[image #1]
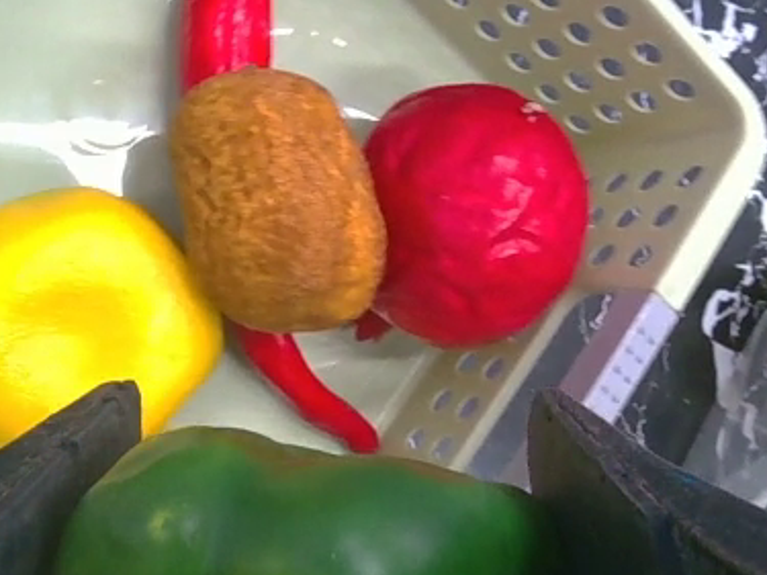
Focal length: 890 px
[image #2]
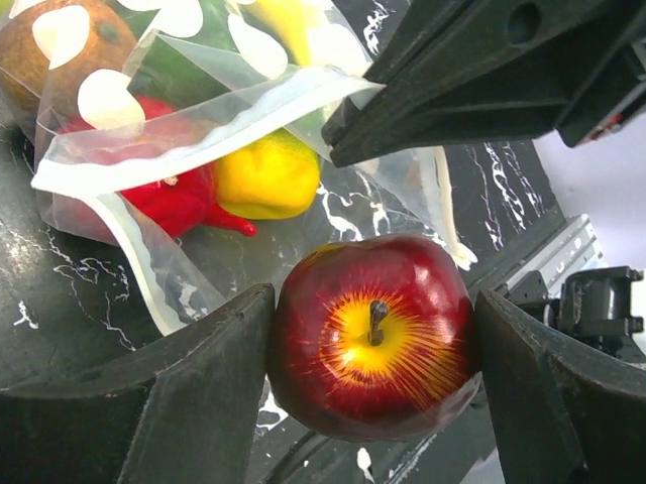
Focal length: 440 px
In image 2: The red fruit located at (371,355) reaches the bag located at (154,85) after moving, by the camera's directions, 8 centimetres to the left, 9 centimetres up and 3 centimetres forward.
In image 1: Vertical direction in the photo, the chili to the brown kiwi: down.
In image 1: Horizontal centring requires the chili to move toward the right.
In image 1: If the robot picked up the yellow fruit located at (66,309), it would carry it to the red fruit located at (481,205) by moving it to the right in the frame.
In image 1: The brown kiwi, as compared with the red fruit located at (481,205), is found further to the left in the image.
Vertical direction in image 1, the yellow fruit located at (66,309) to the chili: up.
